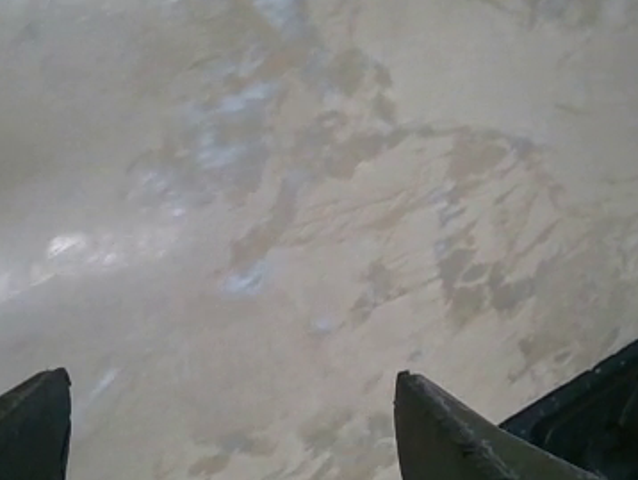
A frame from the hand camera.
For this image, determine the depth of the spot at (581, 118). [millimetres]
About 385 mm.
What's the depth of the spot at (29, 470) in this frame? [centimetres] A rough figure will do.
About 11 cm.
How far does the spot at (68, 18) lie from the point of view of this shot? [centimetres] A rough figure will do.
About 20 cm.
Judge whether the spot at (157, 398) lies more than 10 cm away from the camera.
Yep.
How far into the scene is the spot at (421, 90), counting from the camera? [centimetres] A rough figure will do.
About 30 cm.
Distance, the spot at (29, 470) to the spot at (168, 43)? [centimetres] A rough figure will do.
About 15 cm.
